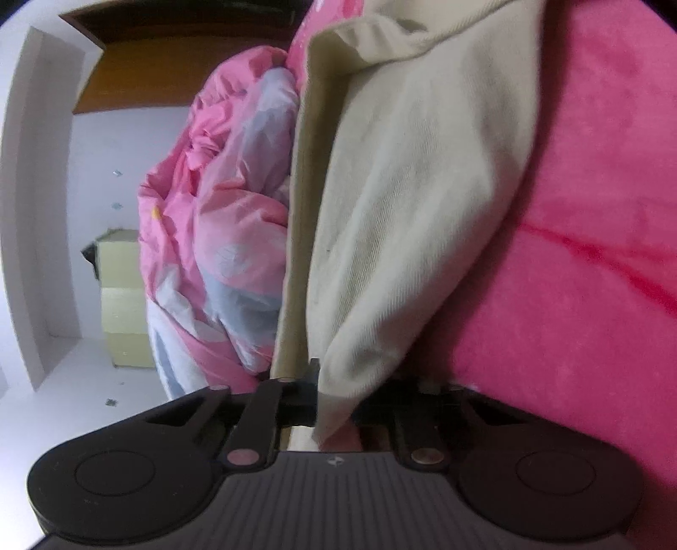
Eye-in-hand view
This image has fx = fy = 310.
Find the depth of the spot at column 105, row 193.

202.8 cm

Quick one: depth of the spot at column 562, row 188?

6.0 cm

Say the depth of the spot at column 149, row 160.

206.9 cm

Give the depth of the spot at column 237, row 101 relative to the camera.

69.8 cm

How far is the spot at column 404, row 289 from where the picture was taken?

8.3 cm

